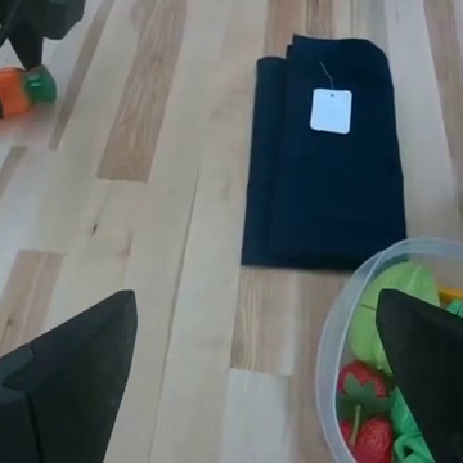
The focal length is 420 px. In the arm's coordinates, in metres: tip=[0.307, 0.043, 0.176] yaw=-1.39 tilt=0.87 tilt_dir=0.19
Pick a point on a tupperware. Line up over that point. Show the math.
Tupperware: pixel (335, 351)
Going straight down, the gripper lands at: (235, 402)
Error right in the image ≈ 0.057 m
Error up in the image ≈ 0.022 m
Image right, in the arm's axes = (cos(yaw), sin(yaw)) = (cos(-1.39), sin(-1.39)) = (0.180, -0.984)
Image up, in the arm's axes = (-sin(yaw), cos(yaw)) = (0.984, 0.180)
Move = error right × image right + error up × image up = 0.057 × (0.180, -0.984) + 0.022 × (0.984, 0.180) = (0.032, -0.052) m
Target = tip + move = (0.307, 0.043) + (0.032, -0.052) = (0.339, -0.009) m
Distance to move = √(0.032² + (-0.052)²) = 0.061 m
Lined up before moving (within 0.02 m)? 0.061 ≥ 0.02, so no
